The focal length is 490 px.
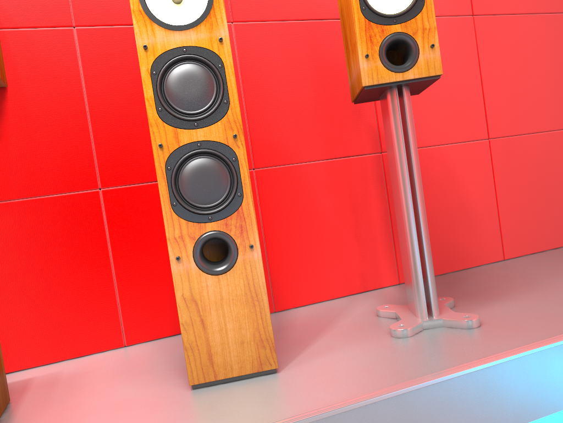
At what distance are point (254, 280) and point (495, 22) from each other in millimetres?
1590

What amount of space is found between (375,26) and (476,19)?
3.22 ft

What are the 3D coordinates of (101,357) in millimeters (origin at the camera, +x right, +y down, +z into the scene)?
(-537, 435, 1459)

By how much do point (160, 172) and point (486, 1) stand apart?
1.62 m

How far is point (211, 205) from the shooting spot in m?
1.09

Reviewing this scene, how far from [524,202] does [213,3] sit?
61.7 inches

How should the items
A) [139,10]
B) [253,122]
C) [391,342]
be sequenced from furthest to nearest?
[253,122] → [391,342] → [139,10]

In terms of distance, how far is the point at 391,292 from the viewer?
1744 millimetres

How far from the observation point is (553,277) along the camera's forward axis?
1612 millimetres

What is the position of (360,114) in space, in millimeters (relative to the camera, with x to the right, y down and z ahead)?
(293, -358, 1799)

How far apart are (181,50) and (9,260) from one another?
0.84m

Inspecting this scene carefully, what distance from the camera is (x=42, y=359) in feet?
4.78

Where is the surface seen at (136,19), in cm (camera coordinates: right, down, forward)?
(-32, -42, 106)

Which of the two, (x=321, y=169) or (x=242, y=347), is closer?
(x=242, y=347)

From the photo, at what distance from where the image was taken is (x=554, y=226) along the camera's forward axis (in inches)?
82.2

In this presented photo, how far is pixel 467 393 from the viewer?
3.24 feet

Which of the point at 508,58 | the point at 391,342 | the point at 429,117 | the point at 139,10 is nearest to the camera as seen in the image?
the point at 139,10

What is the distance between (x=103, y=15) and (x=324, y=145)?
833 mm

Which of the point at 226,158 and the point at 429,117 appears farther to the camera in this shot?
the point at 429,117

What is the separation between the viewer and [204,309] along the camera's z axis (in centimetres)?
109

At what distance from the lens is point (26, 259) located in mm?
1444

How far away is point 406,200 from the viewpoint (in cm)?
129

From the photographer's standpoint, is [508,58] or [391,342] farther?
[508,58]
